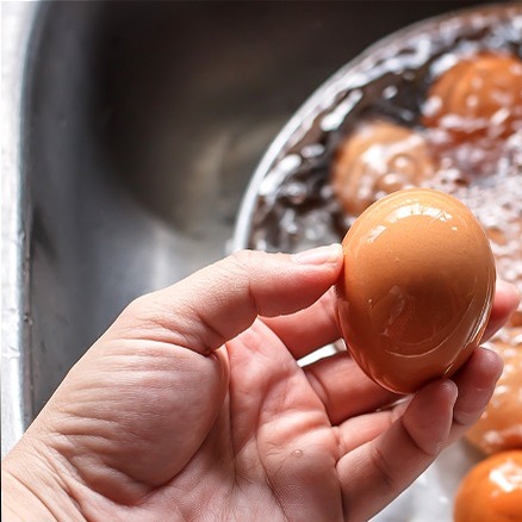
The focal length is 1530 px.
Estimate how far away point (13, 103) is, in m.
0.57
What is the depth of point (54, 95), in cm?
59.0
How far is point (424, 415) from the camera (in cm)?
44.1
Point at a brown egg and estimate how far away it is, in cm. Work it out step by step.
Position in the image: (415, 289)
Opposite edges: (401, 391), (427, 191)
Apparent size = √((427 − 401)² + (391 − 191)²) = 202 px
True size ≈ 5.5 cm
Distance = focal length × true size / apparent size = 1530 × 5.5 / 202 = 41.7 cm
